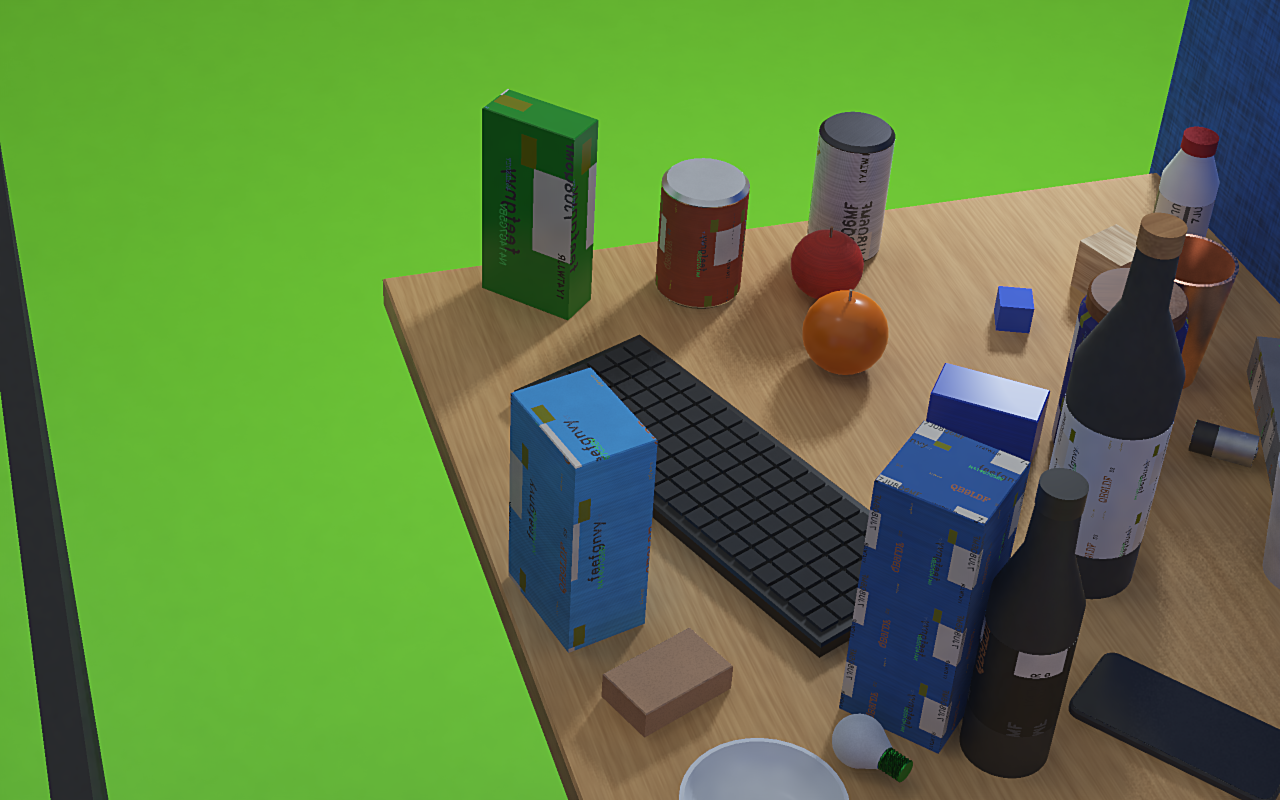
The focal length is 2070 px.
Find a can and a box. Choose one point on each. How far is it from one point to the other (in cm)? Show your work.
Can: pixel (852, 178), depth ≈ 177.5 cm
Box: pixel (538, 203), depth ≈ 169.3 cm
Offset in the image plane ≈ 26.7 cm
Depth offset = 177.5 − 169.3 = 8.2 cm
Total distance = √(offset in the image plane² + depth offset²) = √(26.7² + 8.2²) = 27.9 cm
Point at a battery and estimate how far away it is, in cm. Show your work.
Pixel: (1224, 443)
Opposite edges: (1192, 434), (1256, 452)
Size in pixels = √((1256 − 1192)² + (452 − 434)²) = 66 px
Physical size ≈ 5.1 cm
Depth = focal length × physical size ÷ size in pixels = 2070 × 5.1 ÷ 66 = 160.0 cm
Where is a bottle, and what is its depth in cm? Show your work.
Pixel: (1028, 637)
Opposite edges: (986, 611), (1078, 634)
Size in pixels = √((1078 − 986)² + (634 − 611)²) = 95 px
Physical size ≈ 5.8 cm
Depth = focal length × physical size ÷ size in pixels = 2070 × 5.8 ÷ 95 = 126.4 cm
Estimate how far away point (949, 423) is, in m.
1.616
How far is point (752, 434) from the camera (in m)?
1.613
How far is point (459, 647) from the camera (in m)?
2.607
